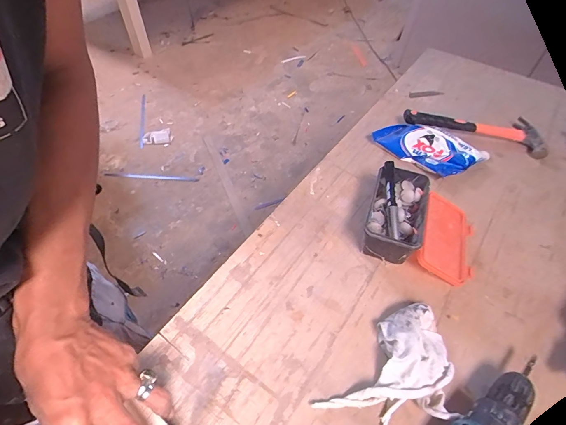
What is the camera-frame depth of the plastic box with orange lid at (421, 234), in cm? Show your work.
Edge pixels: (364, 230), (470, 268)
Physical span across the line of sight ~ 16.9 cm
Span in the image = sqrt((470 - 364)**2 + (268 - 230)**2) = 113 px
Focal length ~ 330 px
Depth = focal length * physical span / span in the image = 330 * 16.9 / 113 = 49.4 cm
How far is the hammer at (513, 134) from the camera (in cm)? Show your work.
Edge pixels: (404, 111), (548, 151)
Physical span across the line of sight ~ 30.7 cm
Span in the image = sqrt((548 - 404)**2 + (151 - 111)**2) = 149 px
Depth = focal length * physical span / span in the image = 330 * 30.7 / 149 = 68.0 cm
